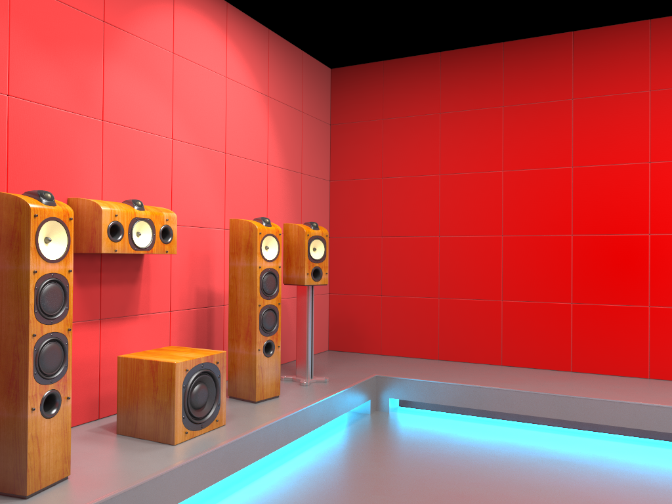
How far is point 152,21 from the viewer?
127 inches

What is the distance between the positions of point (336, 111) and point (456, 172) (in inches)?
48.3

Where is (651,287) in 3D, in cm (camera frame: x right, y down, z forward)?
(218, 24, 403)

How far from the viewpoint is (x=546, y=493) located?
8.72ft

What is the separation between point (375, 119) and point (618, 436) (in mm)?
3013

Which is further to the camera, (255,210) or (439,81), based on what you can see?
(439,81)

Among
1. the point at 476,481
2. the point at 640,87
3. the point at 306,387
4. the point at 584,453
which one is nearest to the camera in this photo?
the point at 476,481

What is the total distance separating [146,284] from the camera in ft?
10.5

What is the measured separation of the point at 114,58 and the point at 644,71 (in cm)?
348

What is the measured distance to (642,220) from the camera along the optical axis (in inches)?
160

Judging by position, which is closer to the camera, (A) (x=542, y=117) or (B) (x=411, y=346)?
(A) (x=542, y=117)

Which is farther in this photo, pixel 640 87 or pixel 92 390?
pixel 640 87

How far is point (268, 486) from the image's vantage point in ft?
8.90

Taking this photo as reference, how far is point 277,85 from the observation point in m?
4.39

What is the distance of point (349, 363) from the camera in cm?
453

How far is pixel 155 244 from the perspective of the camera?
2942 millimetres

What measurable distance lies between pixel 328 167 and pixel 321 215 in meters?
0.45

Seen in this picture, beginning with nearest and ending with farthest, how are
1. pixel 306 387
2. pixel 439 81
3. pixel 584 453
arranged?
pixel 584 453
pixel 306 387
pixel 439 81

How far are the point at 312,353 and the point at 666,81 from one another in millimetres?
3053

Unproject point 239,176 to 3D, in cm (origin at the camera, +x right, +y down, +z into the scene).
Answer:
(-65, -51, 396)

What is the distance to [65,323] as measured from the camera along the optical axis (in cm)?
212

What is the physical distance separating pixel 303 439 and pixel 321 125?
8.89ft

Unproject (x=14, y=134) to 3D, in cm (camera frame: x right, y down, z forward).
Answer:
(-139, -51, 251)
